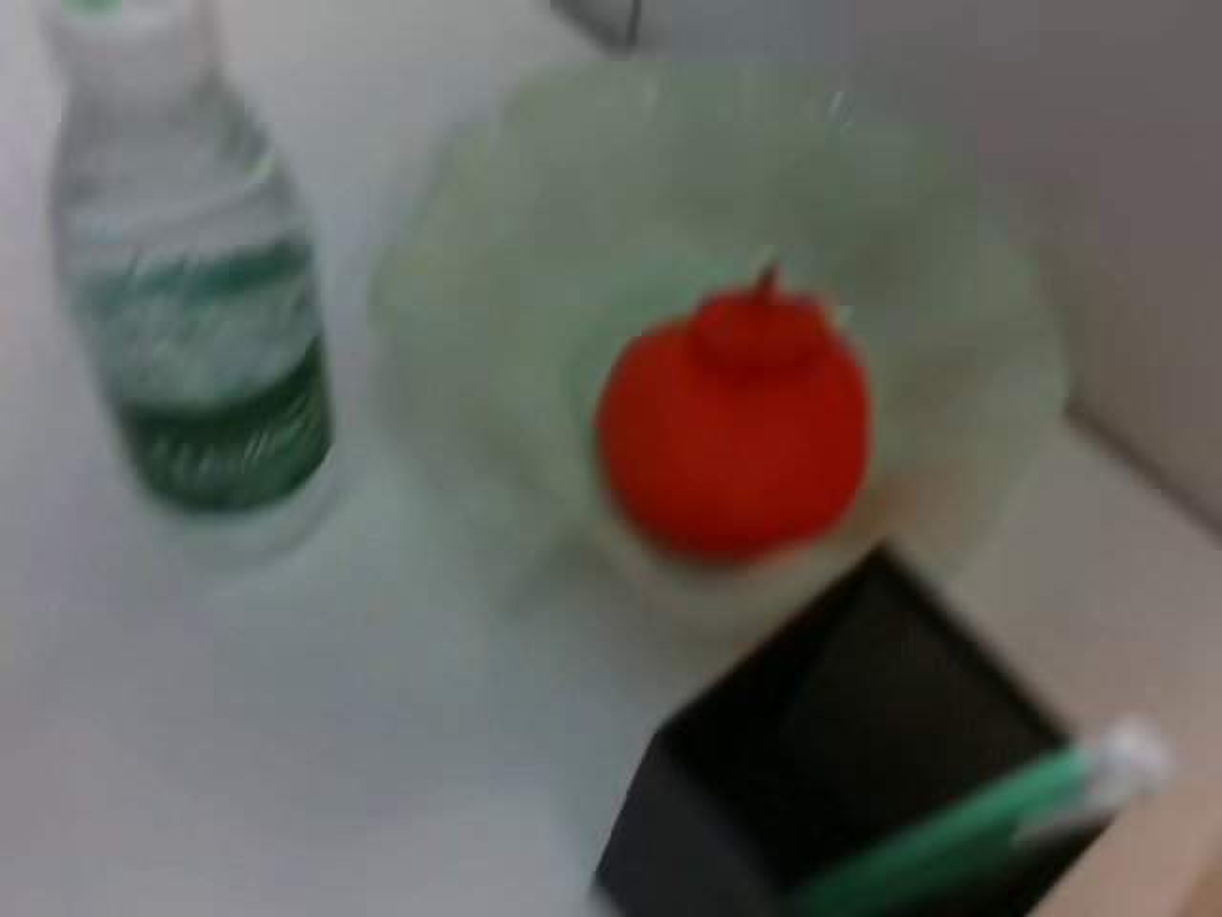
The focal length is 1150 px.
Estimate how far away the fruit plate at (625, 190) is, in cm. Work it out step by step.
Real size ≈ 21.6 cm
Opposite edges: (410, 416), (1024, 248)
Apparent size = √((1024 − 410)² + (416 − 248)²) = 637 px
Distance = focal length × real size ÷ apparent size = 1150 × 21.6 ÷ 637 = 39.0 cm
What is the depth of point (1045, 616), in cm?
38.6
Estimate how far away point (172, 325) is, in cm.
26.6
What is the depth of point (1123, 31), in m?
0.349
